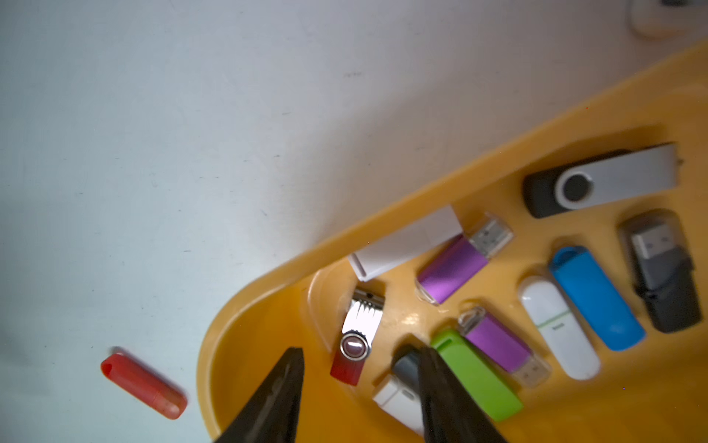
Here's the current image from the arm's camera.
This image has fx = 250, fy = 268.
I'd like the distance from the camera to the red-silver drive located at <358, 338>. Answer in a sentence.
The z-distance from the camera to the red-silver drive located at <358, 338> is 134 mm.
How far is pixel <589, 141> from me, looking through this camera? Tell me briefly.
The distance between the lens and pixel <589, 141> is 107 mm.
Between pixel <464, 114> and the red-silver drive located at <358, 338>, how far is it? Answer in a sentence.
The distance from the red-silver drive located at <358, 338> to pixel <464, 114> is 116 mm.
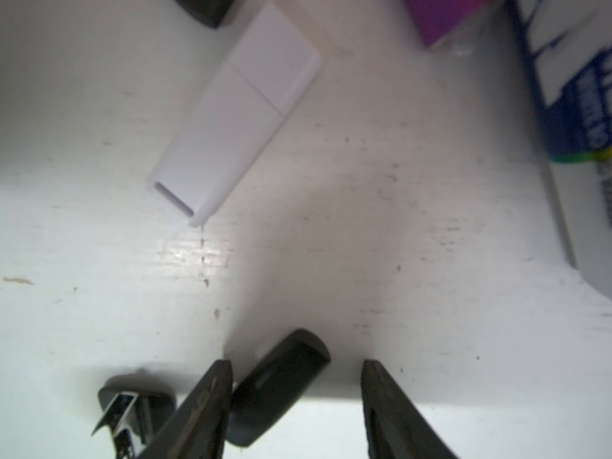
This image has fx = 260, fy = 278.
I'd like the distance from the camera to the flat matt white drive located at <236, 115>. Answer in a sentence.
The z-distance from the camera to the flat matt white drive located at <236, 115> is 66 mm.
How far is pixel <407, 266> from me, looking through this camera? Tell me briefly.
The distance between the lens and pixel <407, 266> is 93 mm.
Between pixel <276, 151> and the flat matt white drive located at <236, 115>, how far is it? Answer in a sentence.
The distance from the flat matt white drive located at <236, 115> to pixel <276, 151> is 17 mm.
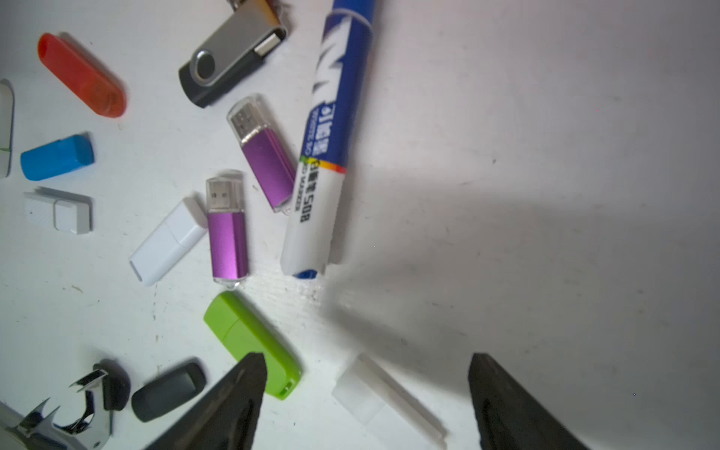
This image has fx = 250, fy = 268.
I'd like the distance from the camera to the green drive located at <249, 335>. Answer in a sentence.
The z-distance from the camera to the green drive located at <249, 335> is 124 mm.
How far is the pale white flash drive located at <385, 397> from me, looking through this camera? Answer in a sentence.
The distance between the lens and the pale white flash drive located at <385, 397> is 116 mm.
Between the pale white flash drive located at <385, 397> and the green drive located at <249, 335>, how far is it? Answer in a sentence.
The distance from the green drive located at <249, 335> to the pale white flash drive located at <385, 397> is 71 mm.
